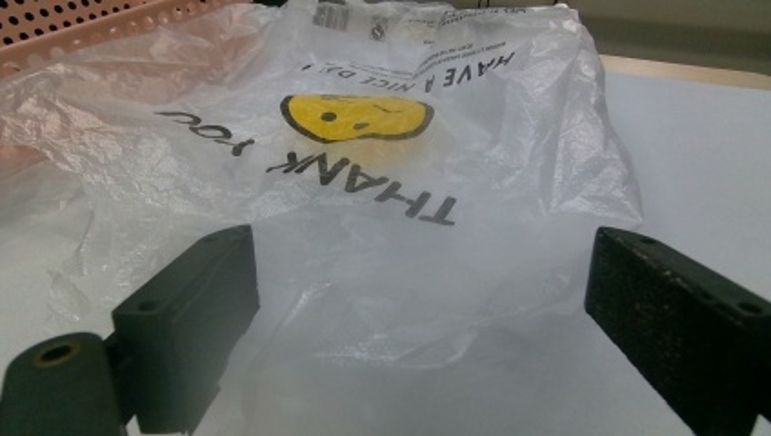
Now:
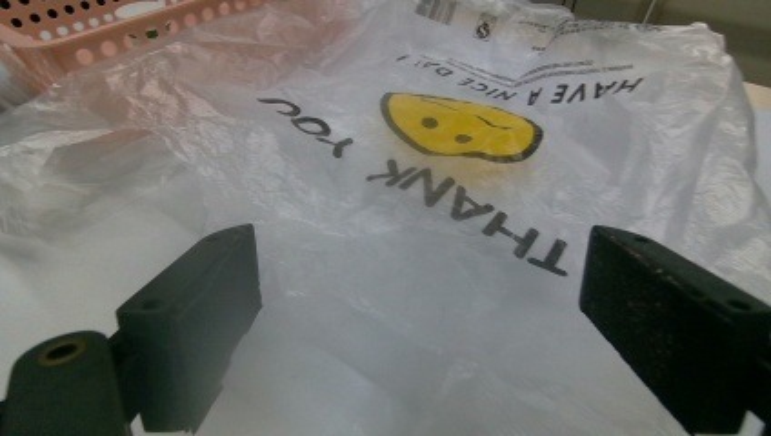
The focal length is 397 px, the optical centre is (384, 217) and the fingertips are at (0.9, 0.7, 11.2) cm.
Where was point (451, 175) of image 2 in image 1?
[346, 156]
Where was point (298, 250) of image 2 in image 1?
[190, 238]
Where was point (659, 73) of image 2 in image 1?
[526, 45]
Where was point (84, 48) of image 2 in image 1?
out of view
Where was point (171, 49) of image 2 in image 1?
[53, 71]
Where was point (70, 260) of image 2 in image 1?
out of view
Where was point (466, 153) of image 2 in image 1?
[361, 136]
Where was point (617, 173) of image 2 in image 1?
[496, 133]
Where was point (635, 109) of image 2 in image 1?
[508, 77]
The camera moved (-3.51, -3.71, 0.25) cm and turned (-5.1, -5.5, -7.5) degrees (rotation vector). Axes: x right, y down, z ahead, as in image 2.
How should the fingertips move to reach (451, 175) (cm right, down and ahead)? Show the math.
Match in image 1: (346, 156)
Lens distortion: small
Without the rotation = (346, 156) rotated by (5.1, 5.5, 7.5) degrees = (395, 118)
Parallax in y = 118 − 175 = -57 px
Pixels from centre = 118 − 217 = -99 px
Depth = (focal length × move down − pixels from centre × move ahead) ÷ parallax = (397 × (-3.71) − (-99) × 0.25) ÷ (-57) = (-1472.87 − (-24.75)) ÷ (-57) = -1448.12 ÷ (-57) = 25.4 cm
Right of the camera = (x − centre x) × depth ÷ focal length = (451 − 384) × 25.4 ÷ 397 = 4.3 cm
Down from the camera = (y − centre y) × depth ÷ focal length = (175 − 217) × 25.4 ÷ 397 = -2.7 cm
From the fingertips = (right, down, depth) − fingertips = (4.3, -2.7, 25.4) − (0.9, 0.7, 11.2) = (3.4, -3.4, 14.2) cm
Would closing now pinch that exact spot? no
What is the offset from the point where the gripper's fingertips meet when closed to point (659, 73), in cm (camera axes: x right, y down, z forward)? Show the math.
Match in image 1: (526, 45)
Lens distortion: small
Without the rotation = (526, 45) rotated by (5.1, 5.5, 7.5) degrees = (604, 17)
Parallax in y = 17 − 73 = -56 px
Pixels from centre = 17 − 217 = -200 px
Depth = (focal length × move down − pixels from centre × move ahead) ÷ parallax = (397 × (-3.71) − (-200) × 0.25) ÷ (-56) = (-1472.87 − (-50)) ÷ (-56) = -1422.87 ÷ (-56) = 25.4 cm
Right of the camera ≈ 17.8 cm
Down from the camera ≈ -9.3 cm
From the fingertips = (right, down, depth) − fingertips = (17.8, -9.3, 25.4) − (0.9, 0.7, 11.2) = (16.9, -10.0, 14.2) cm
Would closing now pinch that exact spot? no
